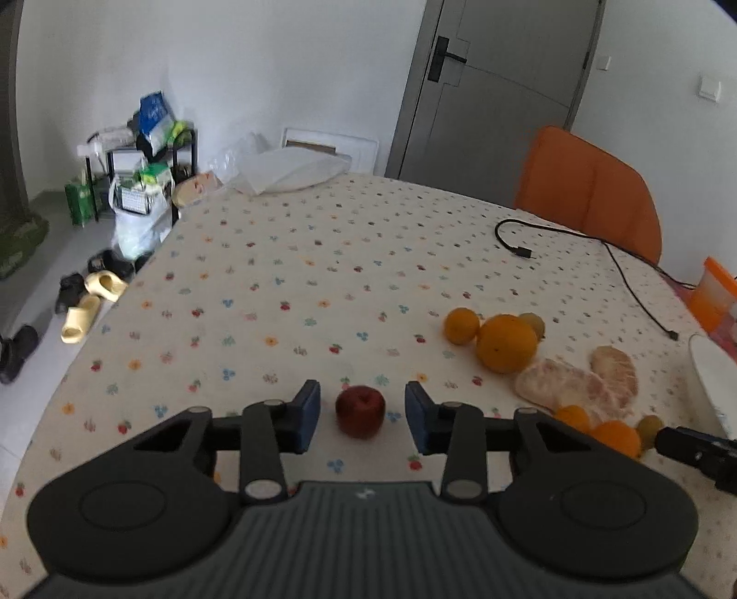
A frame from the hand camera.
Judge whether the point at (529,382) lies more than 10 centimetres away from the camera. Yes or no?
Yes.
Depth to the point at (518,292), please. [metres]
0.296 metres.
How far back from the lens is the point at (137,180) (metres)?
1.249 metres.
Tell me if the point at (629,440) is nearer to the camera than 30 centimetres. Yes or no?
Yes.
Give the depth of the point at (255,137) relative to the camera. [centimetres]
136.7 centimetres.
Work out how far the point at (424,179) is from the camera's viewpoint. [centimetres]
163.8 centimetres.
